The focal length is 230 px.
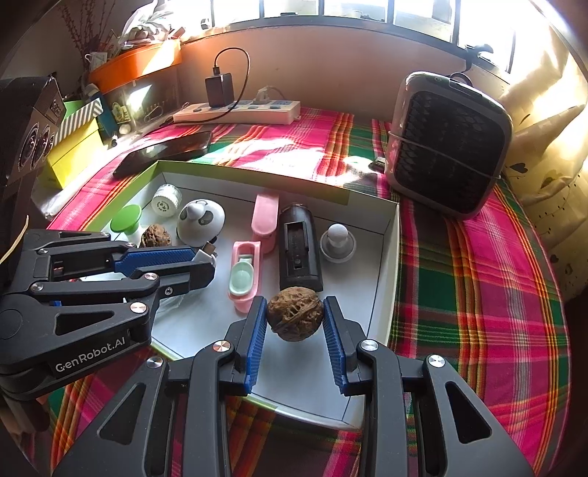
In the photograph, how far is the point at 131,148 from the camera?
12.95 inches

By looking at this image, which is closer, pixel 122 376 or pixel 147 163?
pixel 122 376

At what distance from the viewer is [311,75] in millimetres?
384

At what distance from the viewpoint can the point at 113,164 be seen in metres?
0.295

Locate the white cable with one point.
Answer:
[207, 252]

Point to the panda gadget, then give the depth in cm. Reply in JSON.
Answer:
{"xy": [200, 222], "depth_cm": 16.3}

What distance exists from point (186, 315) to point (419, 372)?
137mm

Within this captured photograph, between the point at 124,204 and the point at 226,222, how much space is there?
113 millimetres

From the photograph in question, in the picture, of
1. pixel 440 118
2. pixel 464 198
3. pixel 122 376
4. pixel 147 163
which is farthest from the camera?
pixel 147 163

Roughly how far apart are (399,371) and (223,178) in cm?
19.2

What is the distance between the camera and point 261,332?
0.320ft

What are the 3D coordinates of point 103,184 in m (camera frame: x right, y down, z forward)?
(-0.296, -0.097, 0.253)

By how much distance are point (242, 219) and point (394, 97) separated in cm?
41.3

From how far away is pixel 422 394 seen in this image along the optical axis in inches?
2.32

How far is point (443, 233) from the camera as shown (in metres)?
0.184

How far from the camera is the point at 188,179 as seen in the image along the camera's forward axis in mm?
208

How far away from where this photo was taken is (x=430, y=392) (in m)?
0.052

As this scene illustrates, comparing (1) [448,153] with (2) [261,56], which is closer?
(1) [448,153]

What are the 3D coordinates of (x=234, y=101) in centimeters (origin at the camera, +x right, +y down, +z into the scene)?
(-11.8, -29.5, 38.1)
